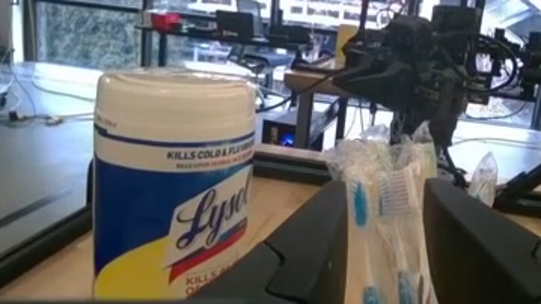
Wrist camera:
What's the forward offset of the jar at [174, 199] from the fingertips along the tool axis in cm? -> 17.3 centimetres
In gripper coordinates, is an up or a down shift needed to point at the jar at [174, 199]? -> down
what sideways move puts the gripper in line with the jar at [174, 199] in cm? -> left: 11.9 centimetres
